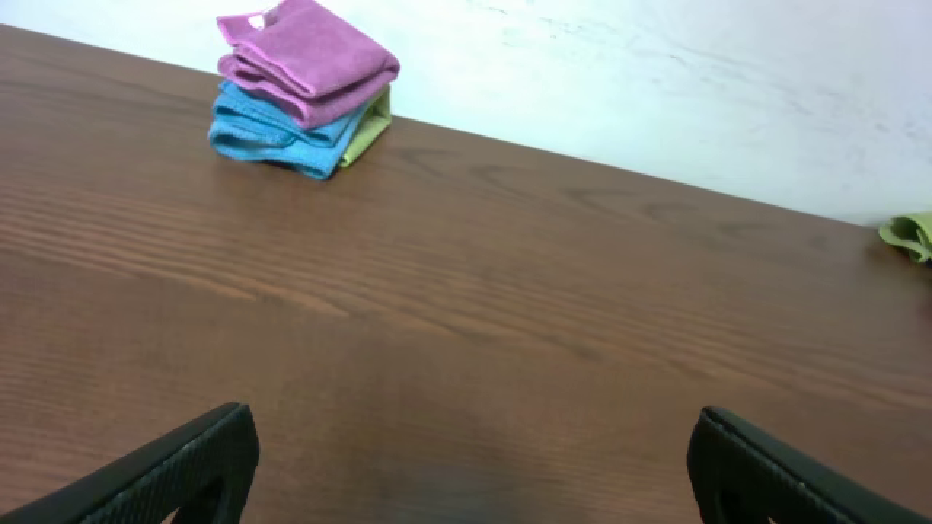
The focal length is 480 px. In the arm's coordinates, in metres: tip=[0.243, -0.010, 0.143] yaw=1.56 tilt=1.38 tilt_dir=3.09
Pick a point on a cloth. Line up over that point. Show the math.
Cloth: at (254, 136)
Where the gripper would land: below the image
Error right in the image ~ -0.168 m
Error up in the image ~ 0.345 m
Image right, in the arm's axes = (cos(yaw), sin(yaw)) = (cos(1.56), sin(1.56)) = (0.011, 1.000)
Image up, in the arm's axes = (-sin(yaw), cos(yaw)) = (-1.000, 0.011)
Move = error right * image right + error up * image up = -0.168 * (0.011, 1.000) + 0.345 * (-1.000, 0.011) = (-0.347, -0.164) m
Target = tip + move = (0.243, -0.010) + (-0.347, -0.164) = (-0.104, -0.174) m
Distance to move = sqrt((-0.347)**2 + (-0.164)**2) = 0.384 m
Lined up before the move (within 0.02 m)? 0.384 >= 0.02, so no
